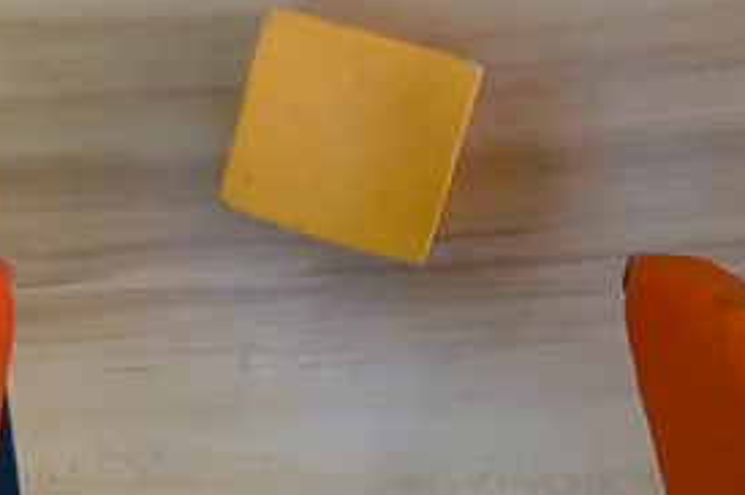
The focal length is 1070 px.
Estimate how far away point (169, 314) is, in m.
0.25
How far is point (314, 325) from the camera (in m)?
0.24
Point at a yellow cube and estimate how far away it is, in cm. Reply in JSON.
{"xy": [352, 123], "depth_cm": 19.3}
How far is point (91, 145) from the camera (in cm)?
24.1
